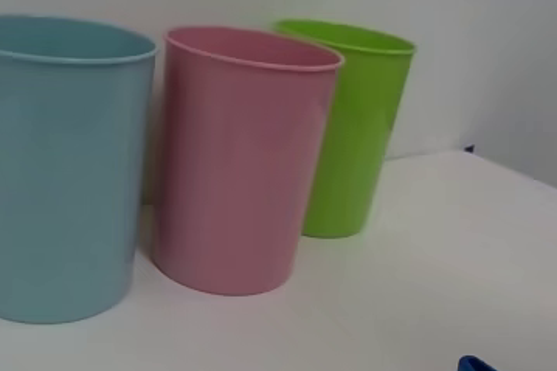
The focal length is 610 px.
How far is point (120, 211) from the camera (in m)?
0.497
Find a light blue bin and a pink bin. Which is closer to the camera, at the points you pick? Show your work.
Light blue bin: at (48, 148), depth ≈ 43.4 cm
Pink bin: at (242, 134), depth ≈ 50.9 cm
Depths: 43.4 < 50.9
Closer to the camera: light blue bin
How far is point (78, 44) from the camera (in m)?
0.551
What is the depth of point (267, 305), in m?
0.572
